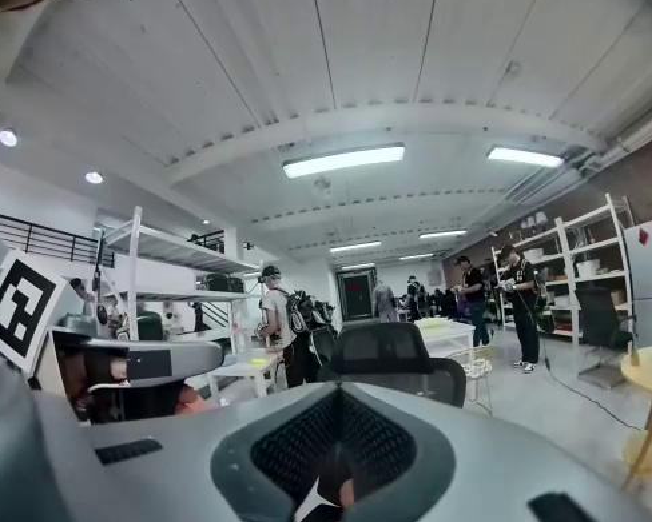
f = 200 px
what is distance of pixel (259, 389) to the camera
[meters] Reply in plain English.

The camera sees pixel (259, 389) at a depth of 1.43 meters.

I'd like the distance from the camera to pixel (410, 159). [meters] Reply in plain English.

The range from the camera to pixel (410, 159) is 2.44 meters.

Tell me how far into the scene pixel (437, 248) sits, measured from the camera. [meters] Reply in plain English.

By my estimate, pixel (437, 248) is 5.01 meters from the camera.

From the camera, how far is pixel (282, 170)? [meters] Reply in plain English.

From where the picture was taken, pixel (282, 170) is about 2.51 meters away.

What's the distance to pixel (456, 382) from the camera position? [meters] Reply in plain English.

Pixel (456, 382) sits 0.47 meters from the camera.

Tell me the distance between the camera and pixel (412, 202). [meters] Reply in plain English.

The range from the camera to pixel (412, 202) is 3.48 meters.

